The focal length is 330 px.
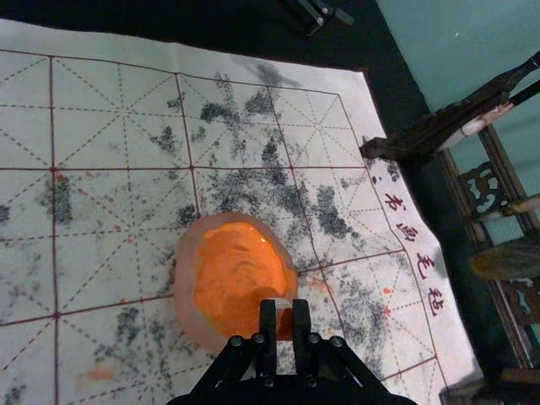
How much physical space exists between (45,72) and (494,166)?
38.3cm

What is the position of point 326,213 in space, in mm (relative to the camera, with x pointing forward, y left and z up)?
(317, -55, -11)

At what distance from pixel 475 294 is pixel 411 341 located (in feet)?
0.375

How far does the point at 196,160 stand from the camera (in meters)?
0.280

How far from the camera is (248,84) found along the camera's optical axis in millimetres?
344

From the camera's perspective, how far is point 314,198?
1.047 feet

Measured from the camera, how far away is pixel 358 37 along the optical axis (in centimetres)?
46.8

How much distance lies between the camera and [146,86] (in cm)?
28.8

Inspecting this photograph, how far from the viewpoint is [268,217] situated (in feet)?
0.950

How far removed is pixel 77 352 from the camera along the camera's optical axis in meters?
0.195

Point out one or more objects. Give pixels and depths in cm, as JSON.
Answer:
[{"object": "dish", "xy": [187, 316], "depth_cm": 21.7}, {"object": "small block", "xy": [285, 325], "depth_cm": 15.8}]

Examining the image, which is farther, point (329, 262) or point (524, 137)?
point (524, 137)

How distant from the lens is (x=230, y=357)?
5.11 inches

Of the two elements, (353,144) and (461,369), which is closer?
(461,369)

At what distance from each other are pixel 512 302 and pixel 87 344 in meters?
0.328

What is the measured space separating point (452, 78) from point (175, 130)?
15.02 inches

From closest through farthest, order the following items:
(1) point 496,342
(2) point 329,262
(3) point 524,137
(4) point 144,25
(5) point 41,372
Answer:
(5) point 41,372 → (2) point 329,262 → (4) point 144,25 → (1) point 496,342 → (3) point 524,137

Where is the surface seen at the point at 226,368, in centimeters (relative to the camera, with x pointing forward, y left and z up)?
(12.4, 1.6, -6.2)
